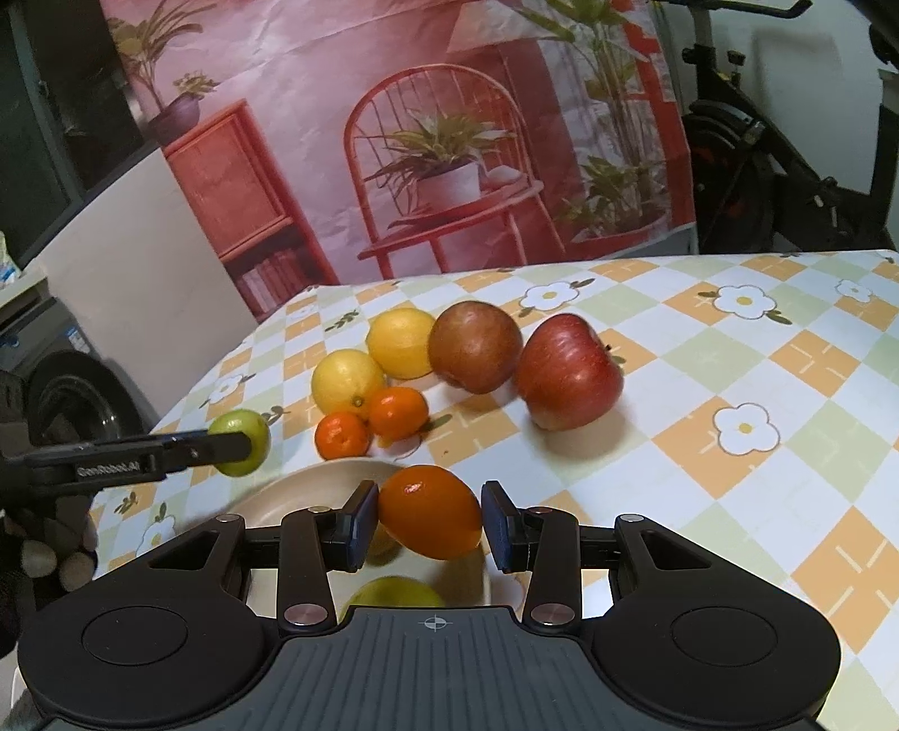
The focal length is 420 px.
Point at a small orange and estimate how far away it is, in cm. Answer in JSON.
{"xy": [429, 512], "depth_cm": 13.3}
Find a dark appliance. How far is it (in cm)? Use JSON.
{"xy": [72, 394], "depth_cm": 93.3}
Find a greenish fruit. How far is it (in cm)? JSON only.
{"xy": [393, 594], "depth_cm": 14.5}
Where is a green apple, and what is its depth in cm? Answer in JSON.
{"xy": [249, 433], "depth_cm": 25.4}
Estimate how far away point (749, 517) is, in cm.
14.8
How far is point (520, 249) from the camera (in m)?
0.960
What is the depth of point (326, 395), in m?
0.296
